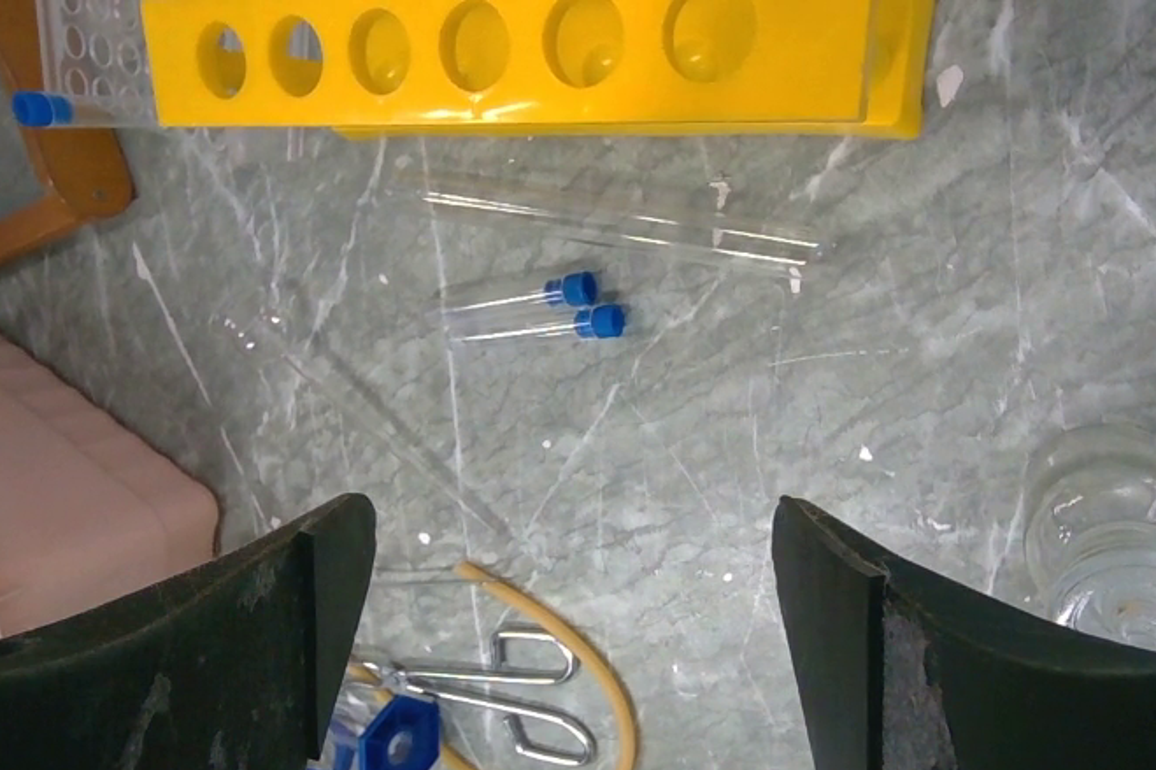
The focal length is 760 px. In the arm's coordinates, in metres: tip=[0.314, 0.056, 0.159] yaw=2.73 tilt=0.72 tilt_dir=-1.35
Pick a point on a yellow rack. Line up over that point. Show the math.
Yellow rack: at (520, 107)
Spot straight below the gripper: (779, 356)
Gap right in the image ≈ -0.048 m
Gap up in the image ≈ 0.080 m
Image right, in the arm's axes = (cos(yaw), sin(yaw)) = (cos(2.73), sin(2.73)) = (-0.916, 0.400)
Image up, in the arm's axes = (-sin(yaw), cos(yaw)) = (-0.400, -0.916)
Move = gap right × image right + gap up × image up = -0.048 × (-0.916, 0.400) + 0.080 × (-0.400, -0.916) = (0.012, -0.092) m
New position = tip + move = (0.314, 0.056) + (0.012, -0.092) = (0.326, -0.036) m
Length of the move = √(0.012² + (-0.092)²) = 0.093 m
Lined up already (within 0.02 m)? 0.093 ≥ 0.02, so no
